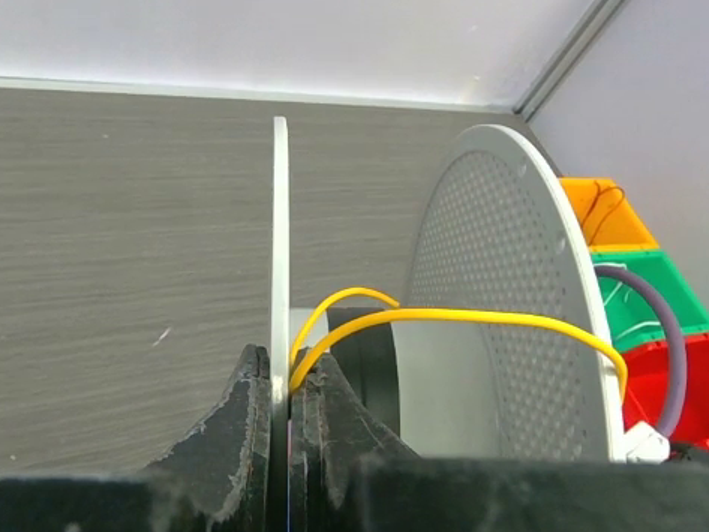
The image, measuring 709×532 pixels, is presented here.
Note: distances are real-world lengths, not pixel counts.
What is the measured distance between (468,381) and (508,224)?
45 mm

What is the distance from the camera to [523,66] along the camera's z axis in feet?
3.424

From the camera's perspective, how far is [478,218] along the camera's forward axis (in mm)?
186

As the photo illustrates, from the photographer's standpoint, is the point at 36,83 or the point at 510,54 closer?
the point at 36,83

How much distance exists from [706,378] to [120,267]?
2.230 feet

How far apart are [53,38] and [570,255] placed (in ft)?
2.313

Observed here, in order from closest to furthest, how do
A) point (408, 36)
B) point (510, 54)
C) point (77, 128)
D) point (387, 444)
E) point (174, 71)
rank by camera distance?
point (387, 444), point (77, 128), point (174, 71), point (408, 36), point (510, 54)

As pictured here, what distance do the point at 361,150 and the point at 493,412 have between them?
0.709 m

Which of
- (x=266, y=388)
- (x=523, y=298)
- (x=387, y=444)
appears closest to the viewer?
(x=387, y=444)

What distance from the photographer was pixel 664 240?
94.1 centimetres

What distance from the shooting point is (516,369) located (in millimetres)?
162

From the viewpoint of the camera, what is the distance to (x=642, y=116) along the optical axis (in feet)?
3.144

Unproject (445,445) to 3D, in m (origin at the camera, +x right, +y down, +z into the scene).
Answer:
(0.025, 0.050, 0.182)

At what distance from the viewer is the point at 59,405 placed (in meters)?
0.495

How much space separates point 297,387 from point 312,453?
32mm

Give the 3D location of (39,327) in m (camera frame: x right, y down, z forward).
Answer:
(-0.267, 0.052, 0.527)

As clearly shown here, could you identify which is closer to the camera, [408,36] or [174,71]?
[174,71]

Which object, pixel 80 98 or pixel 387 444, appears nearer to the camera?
pixel 387 444

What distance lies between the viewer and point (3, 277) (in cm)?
54.0

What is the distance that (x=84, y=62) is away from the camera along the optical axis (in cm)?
72.4

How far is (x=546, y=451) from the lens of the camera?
145 mm

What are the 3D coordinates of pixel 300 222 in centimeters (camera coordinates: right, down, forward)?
(-6.2, -4.9, 72.9)

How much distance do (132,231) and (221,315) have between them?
0.405ft
